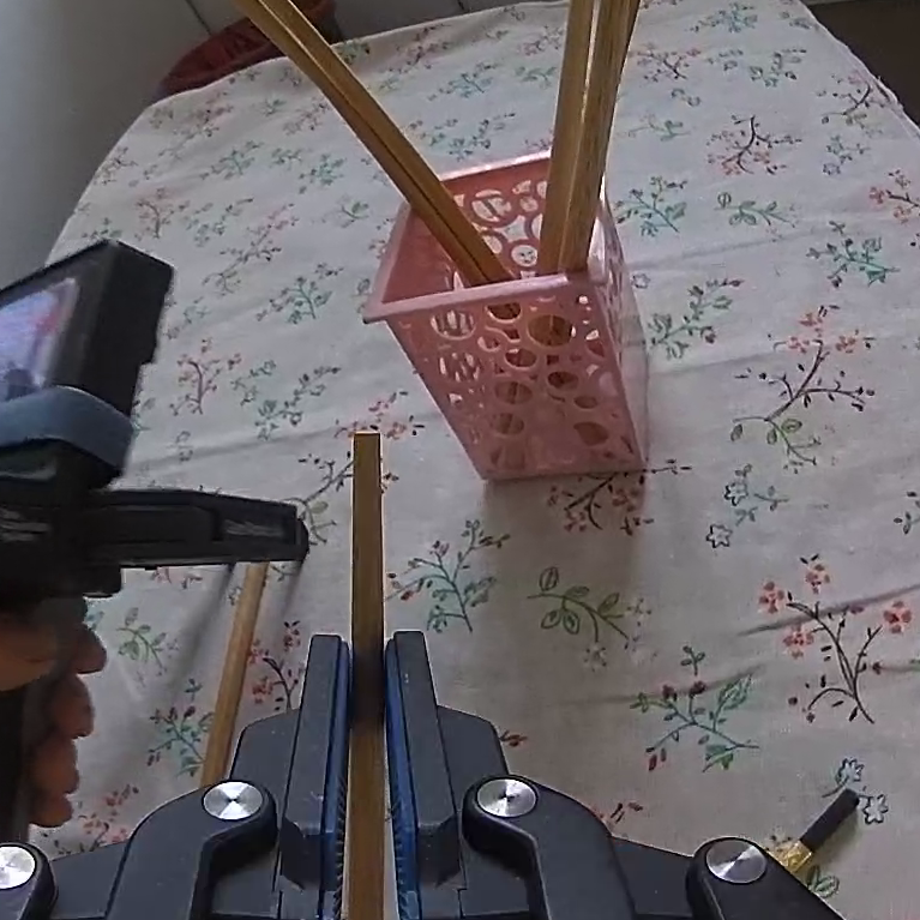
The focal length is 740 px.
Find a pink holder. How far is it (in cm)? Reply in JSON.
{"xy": [535, 367], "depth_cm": 23.0}
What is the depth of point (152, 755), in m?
0.288
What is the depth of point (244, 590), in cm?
31.6
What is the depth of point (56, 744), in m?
0.188
